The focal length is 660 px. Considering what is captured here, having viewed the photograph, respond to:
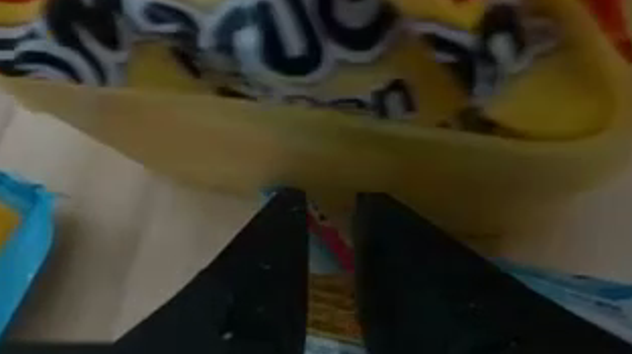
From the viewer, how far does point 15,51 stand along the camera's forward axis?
0.089 m

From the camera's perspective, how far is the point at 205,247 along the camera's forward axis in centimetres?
15.6

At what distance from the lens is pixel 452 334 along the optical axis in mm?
66

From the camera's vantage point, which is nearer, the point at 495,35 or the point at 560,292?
the point at 495,35

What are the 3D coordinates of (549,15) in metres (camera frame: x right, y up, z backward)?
(0.029, 0.020, -0.082)

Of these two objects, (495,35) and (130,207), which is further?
(130,207)

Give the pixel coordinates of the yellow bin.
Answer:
(438,134)

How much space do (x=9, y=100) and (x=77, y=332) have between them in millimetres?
77

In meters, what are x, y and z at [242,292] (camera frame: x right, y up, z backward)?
(-0.008, -0.012, -0.070)

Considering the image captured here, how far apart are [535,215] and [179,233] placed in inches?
3.20

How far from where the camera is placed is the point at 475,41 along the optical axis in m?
0.084

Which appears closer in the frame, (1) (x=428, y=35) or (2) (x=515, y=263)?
(1) (x=428, y=35)

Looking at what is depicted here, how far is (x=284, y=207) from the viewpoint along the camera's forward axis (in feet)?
0.317

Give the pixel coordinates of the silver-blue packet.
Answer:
[327,334]

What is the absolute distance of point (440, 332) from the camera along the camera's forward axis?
0.069 m

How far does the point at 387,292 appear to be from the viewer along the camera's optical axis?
86 millimetres

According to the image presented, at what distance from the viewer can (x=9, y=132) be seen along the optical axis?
0.606ft

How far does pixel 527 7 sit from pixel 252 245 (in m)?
0.045
